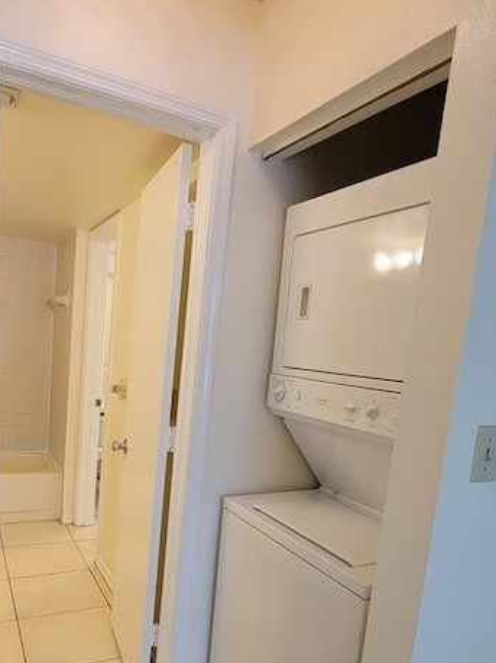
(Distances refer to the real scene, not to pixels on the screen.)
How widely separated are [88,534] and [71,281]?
1.85m

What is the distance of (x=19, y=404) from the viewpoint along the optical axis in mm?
4363

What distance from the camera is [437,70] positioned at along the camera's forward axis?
1.28 metres

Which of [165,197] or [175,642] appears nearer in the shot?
[175,642]

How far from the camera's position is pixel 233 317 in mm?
1727

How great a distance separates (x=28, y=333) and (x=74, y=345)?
1129mm

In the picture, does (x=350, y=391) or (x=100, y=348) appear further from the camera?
(x=100, y=348)

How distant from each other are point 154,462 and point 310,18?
4.67ft

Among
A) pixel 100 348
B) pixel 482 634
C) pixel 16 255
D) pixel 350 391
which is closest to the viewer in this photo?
pixel 482 634

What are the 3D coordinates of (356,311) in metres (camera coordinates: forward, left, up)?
(1.45, -0.30, 0.03)

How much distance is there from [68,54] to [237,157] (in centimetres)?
56

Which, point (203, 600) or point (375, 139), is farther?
point (375, 139)

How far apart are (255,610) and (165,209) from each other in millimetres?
1427

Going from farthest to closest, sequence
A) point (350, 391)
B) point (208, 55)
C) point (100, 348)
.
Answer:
point (100, 348) > point (208, 55) > point (350, 391)

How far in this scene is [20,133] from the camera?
2.17 meters

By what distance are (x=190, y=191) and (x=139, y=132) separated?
1.16 feet

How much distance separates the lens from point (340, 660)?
1.11 m

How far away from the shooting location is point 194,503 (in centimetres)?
163

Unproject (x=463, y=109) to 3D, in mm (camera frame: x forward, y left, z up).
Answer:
(1030, -383, 380)

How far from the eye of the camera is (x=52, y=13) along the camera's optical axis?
1478 millimetres

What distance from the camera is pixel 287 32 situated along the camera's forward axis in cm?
167

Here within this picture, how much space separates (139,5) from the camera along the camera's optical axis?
1.61 metres

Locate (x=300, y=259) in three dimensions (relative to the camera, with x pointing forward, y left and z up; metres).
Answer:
(1.71, -0.16, 0.21)
